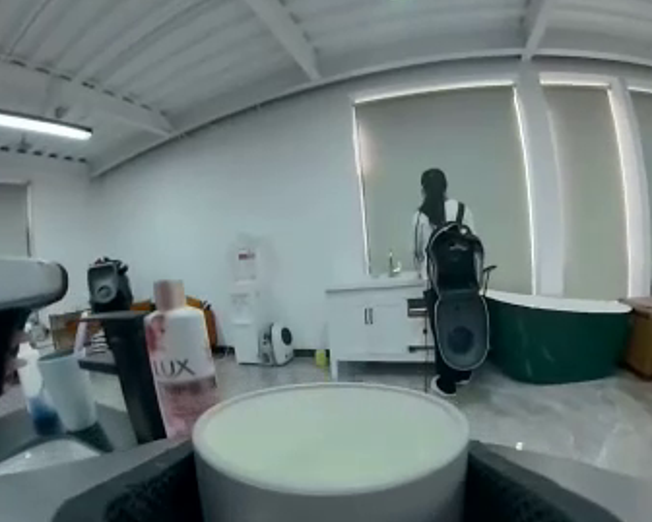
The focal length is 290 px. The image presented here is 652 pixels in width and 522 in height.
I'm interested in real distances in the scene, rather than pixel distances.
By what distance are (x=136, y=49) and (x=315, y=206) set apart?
2449 mm

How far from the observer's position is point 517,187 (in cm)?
270.8

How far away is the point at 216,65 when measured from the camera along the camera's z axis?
2768 millimetres

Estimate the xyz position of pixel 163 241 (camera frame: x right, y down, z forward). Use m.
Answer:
(-2.378, -0.323, 4.017)

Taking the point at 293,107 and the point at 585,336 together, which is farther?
the point at 293,107

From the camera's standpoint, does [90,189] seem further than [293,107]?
Yes

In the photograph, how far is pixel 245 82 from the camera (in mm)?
3180

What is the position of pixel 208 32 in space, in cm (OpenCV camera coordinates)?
(-105.6, -212.1, 226.7)

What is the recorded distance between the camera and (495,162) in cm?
276.7

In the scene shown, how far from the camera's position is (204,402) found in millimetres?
299

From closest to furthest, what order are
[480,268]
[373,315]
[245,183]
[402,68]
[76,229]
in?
1. [480,268]
2. [373,315]
3. [402,68]
4. [245,183]
5. [76,229]

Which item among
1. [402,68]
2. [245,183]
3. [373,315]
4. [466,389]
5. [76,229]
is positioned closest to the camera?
[466,389]

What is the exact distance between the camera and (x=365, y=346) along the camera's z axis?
256.2 centimetres

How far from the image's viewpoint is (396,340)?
8.077ft

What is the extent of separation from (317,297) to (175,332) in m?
3.071

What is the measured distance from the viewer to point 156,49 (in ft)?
7.615

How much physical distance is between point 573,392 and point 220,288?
3.906m

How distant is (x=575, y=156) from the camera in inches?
96.74

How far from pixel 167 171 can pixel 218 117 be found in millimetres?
1188

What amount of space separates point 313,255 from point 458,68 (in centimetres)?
261.6

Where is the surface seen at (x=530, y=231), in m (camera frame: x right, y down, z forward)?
(2.097, -0.341, 2.676)

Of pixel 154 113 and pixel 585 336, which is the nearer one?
pixel 585 336

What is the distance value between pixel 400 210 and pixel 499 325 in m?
1.543
